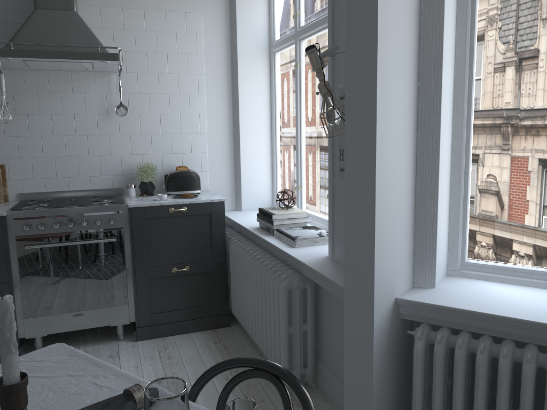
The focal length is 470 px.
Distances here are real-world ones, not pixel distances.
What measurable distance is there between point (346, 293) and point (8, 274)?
2.46m

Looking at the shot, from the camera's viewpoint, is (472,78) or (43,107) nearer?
(472,78)

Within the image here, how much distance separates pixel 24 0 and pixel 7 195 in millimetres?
1471

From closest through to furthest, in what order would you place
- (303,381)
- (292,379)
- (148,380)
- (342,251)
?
(292,379) → (342,251) → (303,381) → (148,380)

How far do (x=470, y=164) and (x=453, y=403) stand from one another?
3.36ft

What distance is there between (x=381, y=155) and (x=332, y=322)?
47.7 inches

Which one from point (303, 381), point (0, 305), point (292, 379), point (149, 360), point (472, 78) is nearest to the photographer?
point (0, 305)

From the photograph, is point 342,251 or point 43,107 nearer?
point 342,251

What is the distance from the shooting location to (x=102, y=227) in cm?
336

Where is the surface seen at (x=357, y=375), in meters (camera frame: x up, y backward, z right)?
(-0.68, -1.90, 0.34)

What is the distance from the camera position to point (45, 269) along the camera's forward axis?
3.27 m

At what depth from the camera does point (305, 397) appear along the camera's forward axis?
1.16 meters

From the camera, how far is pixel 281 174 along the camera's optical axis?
4.20 meters

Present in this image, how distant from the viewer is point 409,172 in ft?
6.46

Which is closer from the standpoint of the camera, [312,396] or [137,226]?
[312,396]

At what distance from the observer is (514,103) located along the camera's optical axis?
2035 millimetres

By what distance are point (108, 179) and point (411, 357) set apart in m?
2.81

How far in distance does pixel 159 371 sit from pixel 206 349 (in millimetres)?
402

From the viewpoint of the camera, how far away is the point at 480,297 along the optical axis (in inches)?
76.4

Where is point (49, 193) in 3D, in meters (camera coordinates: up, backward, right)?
(0.09, -3.76, -1.77)

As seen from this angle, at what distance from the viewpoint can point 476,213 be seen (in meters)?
2.17

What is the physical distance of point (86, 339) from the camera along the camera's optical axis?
3595 mm

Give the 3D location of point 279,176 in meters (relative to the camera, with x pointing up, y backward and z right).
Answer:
(0.25, -4.26, 0.05)
